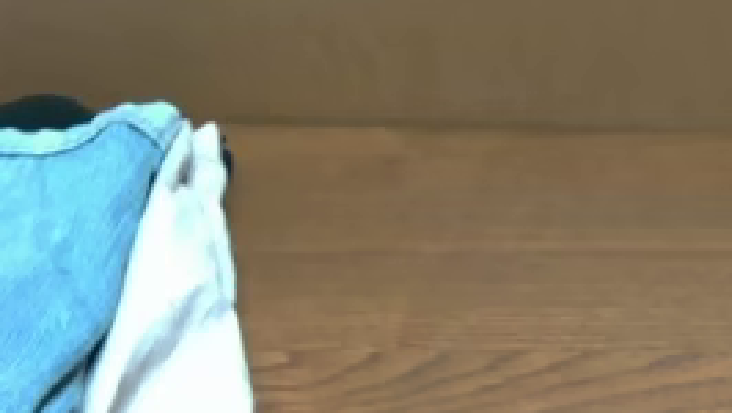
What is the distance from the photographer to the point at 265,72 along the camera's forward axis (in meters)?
0.62

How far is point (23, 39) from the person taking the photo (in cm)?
63.1

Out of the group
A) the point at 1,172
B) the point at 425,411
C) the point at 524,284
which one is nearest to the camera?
the point at 425,411

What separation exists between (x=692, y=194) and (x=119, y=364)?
1.122ft

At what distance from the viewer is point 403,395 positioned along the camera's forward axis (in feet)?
1.25

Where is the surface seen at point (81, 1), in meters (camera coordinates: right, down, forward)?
(-0.170, -0.126, 0.608)

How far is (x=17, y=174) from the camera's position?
0.48 meters

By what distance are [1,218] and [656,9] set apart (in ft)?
1.27

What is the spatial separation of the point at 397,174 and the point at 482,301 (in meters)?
0.15

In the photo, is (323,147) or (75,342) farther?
(323,147)

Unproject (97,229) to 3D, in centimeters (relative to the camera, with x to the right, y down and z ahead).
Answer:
(-11.0, 1.1, 41.2)

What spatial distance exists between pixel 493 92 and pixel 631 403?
295mm

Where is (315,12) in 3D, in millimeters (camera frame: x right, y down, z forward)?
(-29, -122, 591)

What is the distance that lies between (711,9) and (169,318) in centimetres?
38.5

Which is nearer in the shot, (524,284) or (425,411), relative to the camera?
(425,411)

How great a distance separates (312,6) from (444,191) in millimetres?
149

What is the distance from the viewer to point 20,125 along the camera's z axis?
1.941ft

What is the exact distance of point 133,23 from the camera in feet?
2.01

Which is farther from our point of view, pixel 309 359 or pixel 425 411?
pixel 309 359

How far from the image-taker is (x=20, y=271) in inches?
15.29

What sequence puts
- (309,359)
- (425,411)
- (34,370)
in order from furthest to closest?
(309,359) → (425,411) → (34,370)

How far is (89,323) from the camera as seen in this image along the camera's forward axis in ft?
1.15

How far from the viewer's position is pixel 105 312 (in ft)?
1.17
